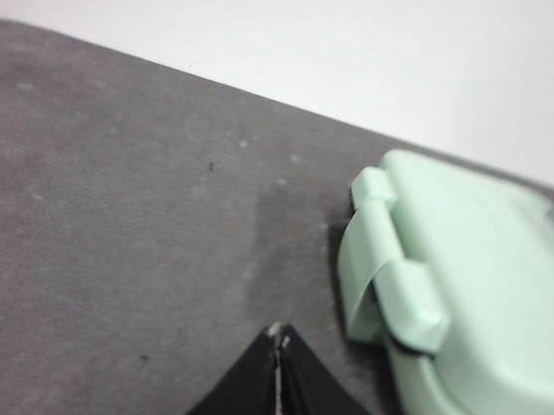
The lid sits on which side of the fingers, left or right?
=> Right.
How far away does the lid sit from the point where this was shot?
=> 247mm.
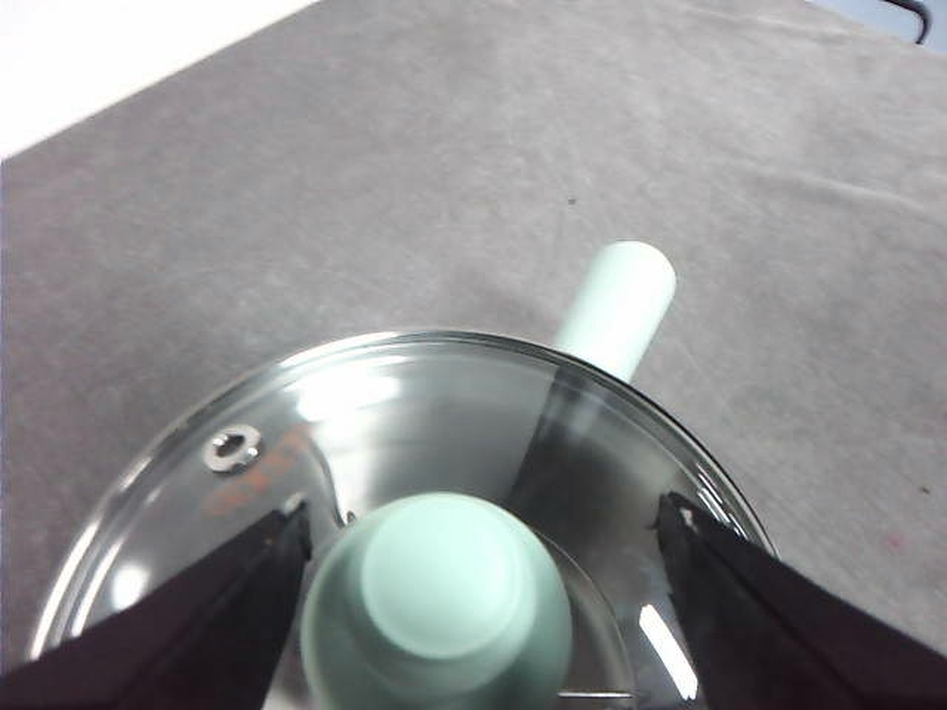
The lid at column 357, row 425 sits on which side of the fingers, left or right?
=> Left.
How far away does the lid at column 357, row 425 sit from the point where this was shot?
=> 166mm.
